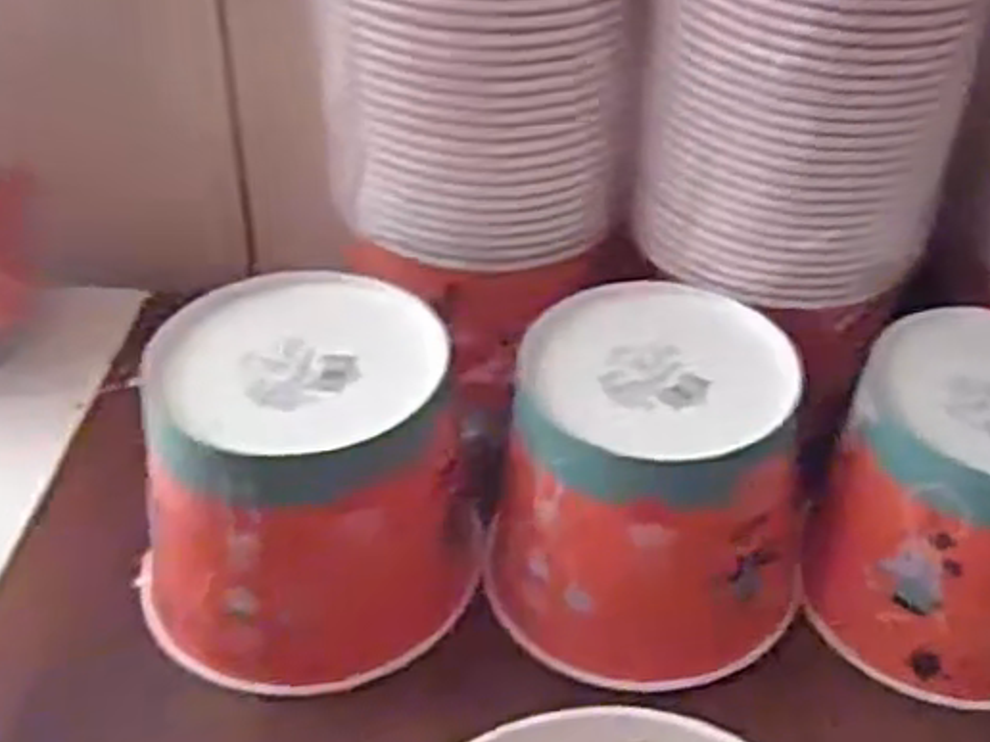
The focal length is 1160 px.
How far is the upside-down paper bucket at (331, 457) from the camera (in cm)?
55.8
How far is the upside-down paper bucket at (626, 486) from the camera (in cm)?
56.9
